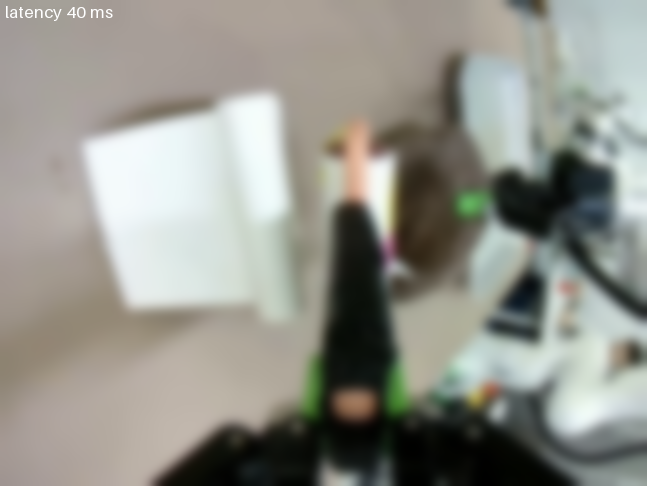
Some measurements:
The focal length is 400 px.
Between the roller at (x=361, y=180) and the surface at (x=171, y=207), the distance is 96mm.
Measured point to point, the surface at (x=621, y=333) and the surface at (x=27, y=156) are 3978mm apart.
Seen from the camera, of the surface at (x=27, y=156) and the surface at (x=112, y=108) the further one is the surface at (x=112, y=108).
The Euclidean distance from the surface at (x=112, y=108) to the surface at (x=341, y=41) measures 210mm.
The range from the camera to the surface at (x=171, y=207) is 195mm.
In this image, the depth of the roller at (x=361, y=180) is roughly 183mm.
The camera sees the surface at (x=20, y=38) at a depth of 148mm.
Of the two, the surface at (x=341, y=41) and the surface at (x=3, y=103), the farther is the surface at (x=341, y=41).
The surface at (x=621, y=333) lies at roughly 2831mm from the camera.
